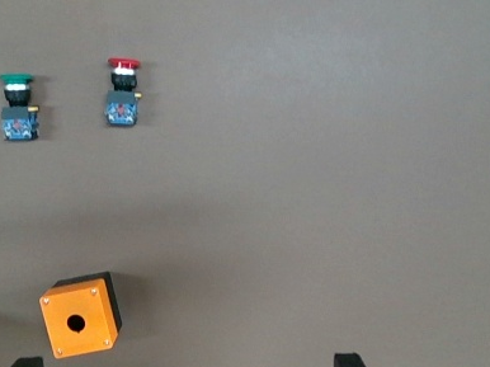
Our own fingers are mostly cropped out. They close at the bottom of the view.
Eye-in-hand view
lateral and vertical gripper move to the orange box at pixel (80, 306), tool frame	left: 15 cm, down: 13 cm
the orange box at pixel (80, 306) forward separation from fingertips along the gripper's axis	40 cm
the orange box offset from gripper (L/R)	left: 15 cm
